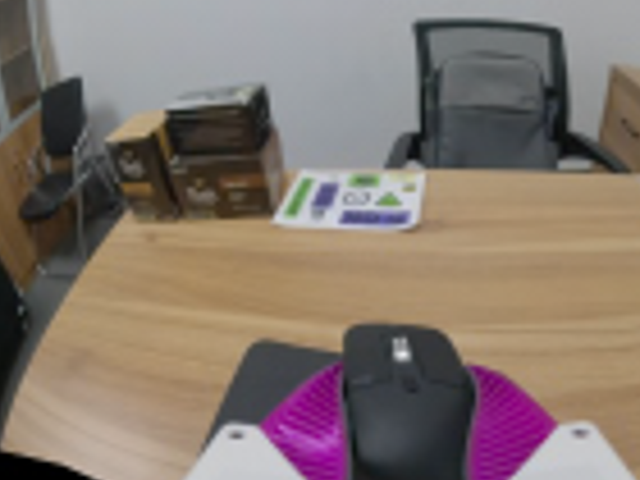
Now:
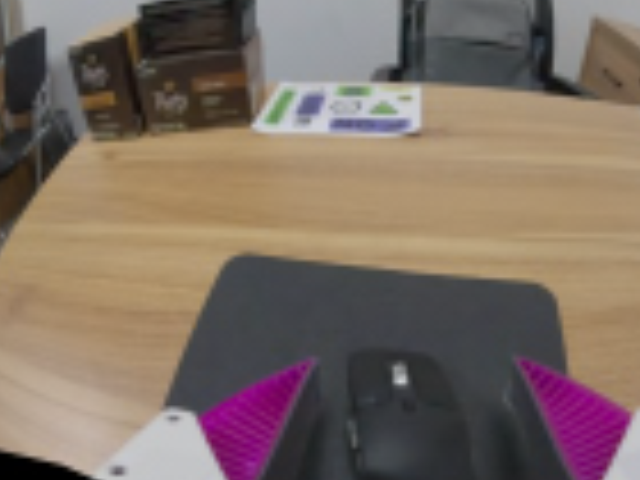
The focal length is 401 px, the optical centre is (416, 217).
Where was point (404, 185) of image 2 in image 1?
[398, 280]
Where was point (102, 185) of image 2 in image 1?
[146, 266]
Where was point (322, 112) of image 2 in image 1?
[335, 203]
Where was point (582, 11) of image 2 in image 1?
[600, 59]
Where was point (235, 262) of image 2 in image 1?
[256, 347]
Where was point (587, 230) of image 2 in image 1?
[556, 320]
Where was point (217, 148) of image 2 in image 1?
[243, 239]
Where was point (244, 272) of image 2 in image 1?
[264, 355]
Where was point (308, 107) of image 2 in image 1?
[323, 198]
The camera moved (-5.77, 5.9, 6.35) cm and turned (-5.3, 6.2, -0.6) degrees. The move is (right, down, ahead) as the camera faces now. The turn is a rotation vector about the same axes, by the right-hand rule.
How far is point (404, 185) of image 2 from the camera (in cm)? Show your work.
In image 1: (398, 280)
Lens distortion: small
With the camera's turn undone = (398, 280) rotated by (5.3, -6.2, 0.6) degrees = (354, 242)
Parallax in y = 242 - 185 = 57 px
Pixels from centre = 242 - 217 = 25 px
Depth = (focal length * move down - pixels from centre * move ahead) / parallax = (401 * 5.9 - 25 * 6.35) / 57 = (2365.9 - 158.75) / 57 = 2207.15 / 57 = 38.7 cm
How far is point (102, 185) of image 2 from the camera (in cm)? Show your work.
In image 1: (146, 266)
Lens distortion: too large to triangulate
Estimated depth: about 35.0 cm
